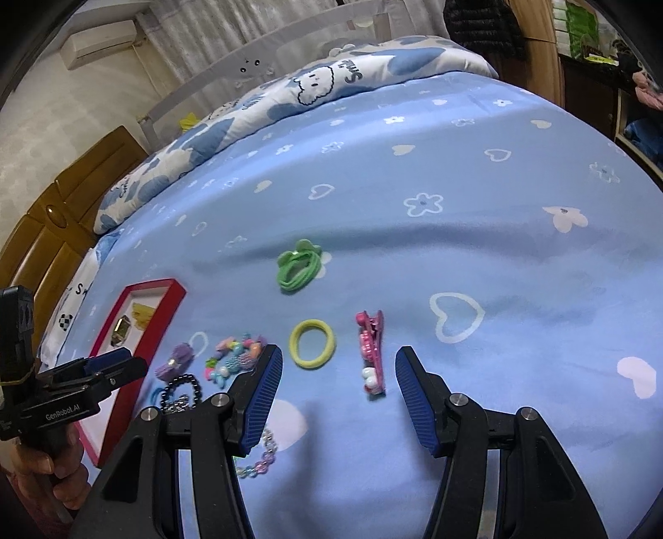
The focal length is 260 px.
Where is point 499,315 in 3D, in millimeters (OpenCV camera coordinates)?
(105, 20, 140)

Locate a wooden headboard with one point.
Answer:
[50, 224]

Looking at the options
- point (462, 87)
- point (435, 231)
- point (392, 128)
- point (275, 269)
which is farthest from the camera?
point (462, 87)

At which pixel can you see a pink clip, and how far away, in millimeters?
(372, 353), 153 millimeters

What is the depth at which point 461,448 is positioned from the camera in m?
0.053

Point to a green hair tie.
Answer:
(299, 268)

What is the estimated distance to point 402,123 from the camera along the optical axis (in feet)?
1.316

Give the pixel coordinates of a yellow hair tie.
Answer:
(312,343)

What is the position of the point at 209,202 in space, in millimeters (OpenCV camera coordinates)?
(-278, -179, 487)

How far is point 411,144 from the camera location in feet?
1.107

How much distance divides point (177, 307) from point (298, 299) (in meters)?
0.197

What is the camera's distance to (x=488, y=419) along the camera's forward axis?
0.066 meters

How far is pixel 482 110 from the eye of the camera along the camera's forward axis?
13.51 inches

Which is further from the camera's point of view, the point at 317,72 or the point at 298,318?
the point at 317,72

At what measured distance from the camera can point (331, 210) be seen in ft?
0.964

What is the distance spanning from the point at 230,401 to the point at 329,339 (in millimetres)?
110

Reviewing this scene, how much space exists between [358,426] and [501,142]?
375 mm

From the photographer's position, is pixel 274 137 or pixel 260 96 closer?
pixel 274 137

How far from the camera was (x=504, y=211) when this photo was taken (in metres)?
0.188

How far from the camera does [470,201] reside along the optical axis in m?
0.217

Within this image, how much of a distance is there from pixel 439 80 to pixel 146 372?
3.141 feet
